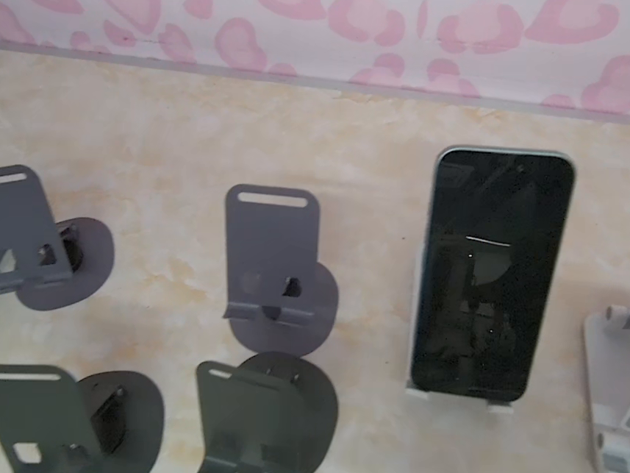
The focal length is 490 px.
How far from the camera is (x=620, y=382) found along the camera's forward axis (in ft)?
1.057

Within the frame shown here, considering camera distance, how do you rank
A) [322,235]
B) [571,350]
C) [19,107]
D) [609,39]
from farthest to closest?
1. [19,107]
2. [609,39]
3. [322,235]
4. [571,350]

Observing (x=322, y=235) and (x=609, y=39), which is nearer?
(x=322, y=235)

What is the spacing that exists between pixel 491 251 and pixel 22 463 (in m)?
0.286

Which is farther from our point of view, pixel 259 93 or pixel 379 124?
pixel 259 93

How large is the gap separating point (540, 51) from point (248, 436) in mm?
413

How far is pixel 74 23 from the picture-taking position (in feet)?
1.903

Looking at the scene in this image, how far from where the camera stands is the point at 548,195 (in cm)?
25.9

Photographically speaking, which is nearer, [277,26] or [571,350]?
[571,350]

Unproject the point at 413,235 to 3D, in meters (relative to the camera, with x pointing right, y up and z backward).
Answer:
(0.081, 0.000, -0.408)

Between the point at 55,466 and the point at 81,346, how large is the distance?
11.1 cm

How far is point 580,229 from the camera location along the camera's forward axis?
402 millimetres

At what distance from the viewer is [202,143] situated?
482 mm

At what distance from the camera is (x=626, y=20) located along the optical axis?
43.3 cm

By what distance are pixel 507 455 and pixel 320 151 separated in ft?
0.926

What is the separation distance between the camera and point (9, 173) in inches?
13.14

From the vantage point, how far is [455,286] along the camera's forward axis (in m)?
0.286

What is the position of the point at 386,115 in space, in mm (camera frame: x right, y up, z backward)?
(69, 108, -488)

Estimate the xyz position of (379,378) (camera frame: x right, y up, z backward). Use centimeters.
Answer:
(4.5, -9.3, -34.2)

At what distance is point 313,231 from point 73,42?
47.0 cm

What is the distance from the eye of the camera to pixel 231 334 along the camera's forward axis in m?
0.366

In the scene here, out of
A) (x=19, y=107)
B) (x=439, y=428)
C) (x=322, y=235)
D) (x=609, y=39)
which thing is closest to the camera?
(x=439, y=428)

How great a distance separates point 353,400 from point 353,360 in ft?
0.090
